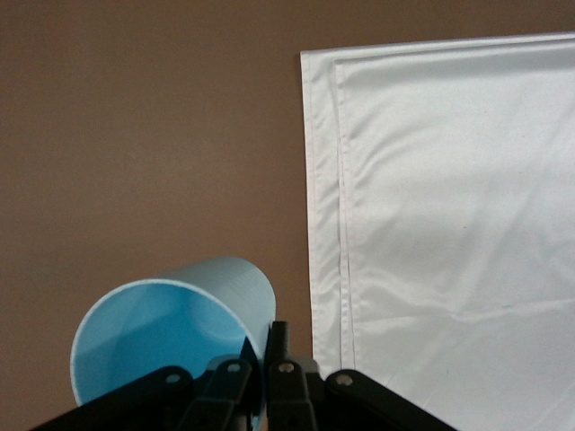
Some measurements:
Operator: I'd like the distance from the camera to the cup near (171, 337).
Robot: Close to 19.6 cm.
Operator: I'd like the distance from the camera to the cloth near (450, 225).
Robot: Close to 47.5 cm.
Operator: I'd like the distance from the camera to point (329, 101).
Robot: Close to 45.8 cm.
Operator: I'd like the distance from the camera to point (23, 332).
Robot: Close to 50.7 cm.
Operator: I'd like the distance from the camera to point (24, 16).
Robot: Close to 45.4 cm.
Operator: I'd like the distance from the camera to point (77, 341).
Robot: Close to 13.4 cm.
